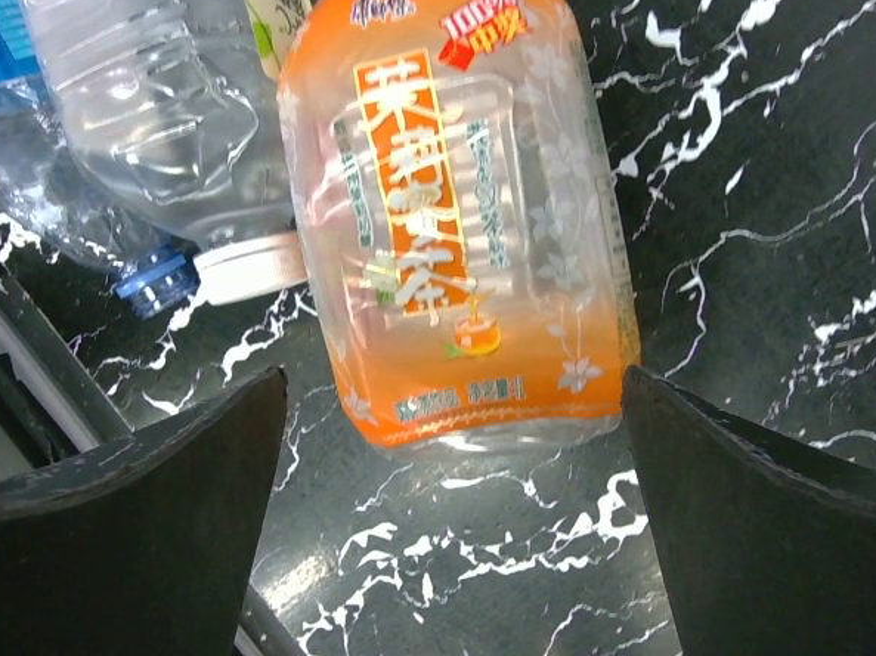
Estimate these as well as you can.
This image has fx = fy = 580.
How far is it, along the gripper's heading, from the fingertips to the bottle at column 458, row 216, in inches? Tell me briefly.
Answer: Something like 2 inches.
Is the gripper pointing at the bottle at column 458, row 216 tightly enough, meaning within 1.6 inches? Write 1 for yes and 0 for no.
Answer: 1
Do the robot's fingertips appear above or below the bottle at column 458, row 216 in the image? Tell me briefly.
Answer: The robot's fingertips appear below the bottle at column 458, row 216 in the image.
